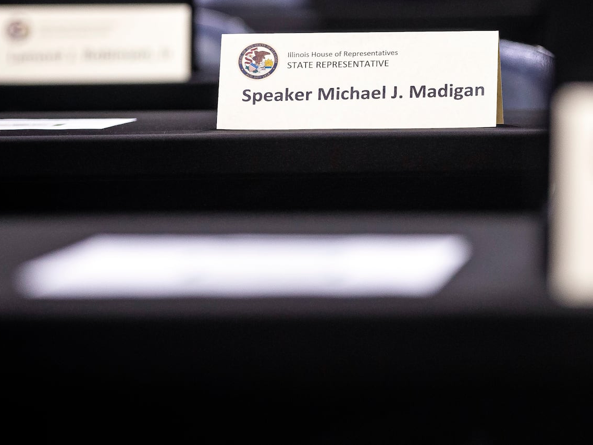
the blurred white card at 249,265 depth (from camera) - 56.9 cm
